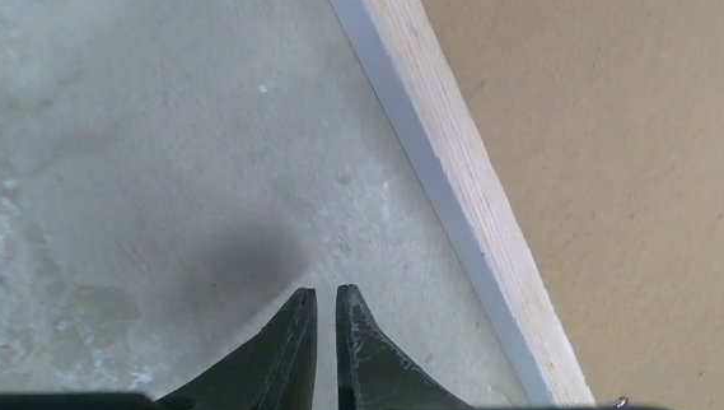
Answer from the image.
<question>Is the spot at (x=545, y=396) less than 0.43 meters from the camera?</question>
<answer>yep</answer>
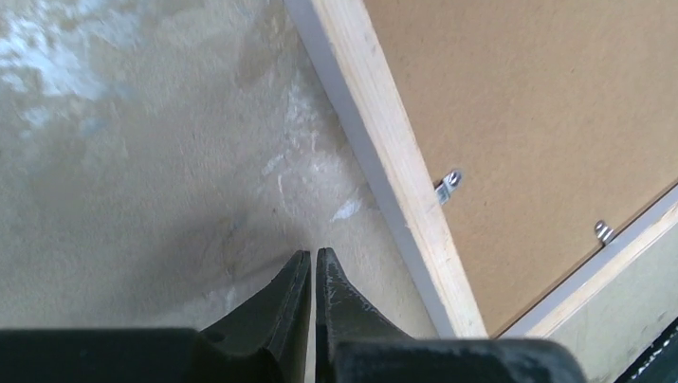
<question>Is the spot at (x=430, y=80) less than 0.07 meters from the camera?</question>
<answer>nope</answer>
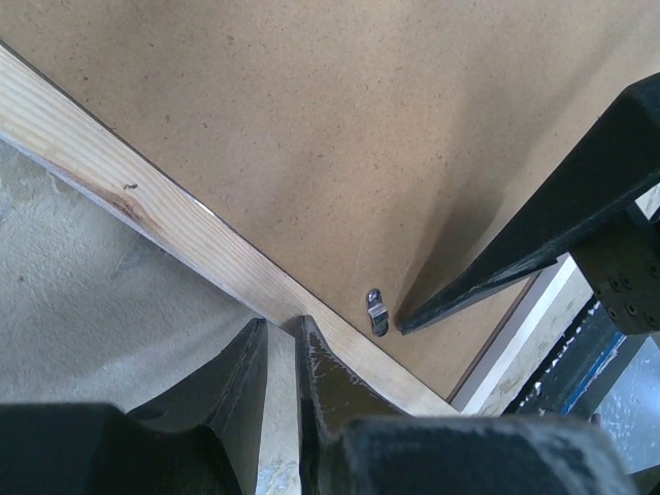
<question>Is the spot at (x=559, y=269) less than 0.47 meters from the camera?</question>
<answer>yep</answer>
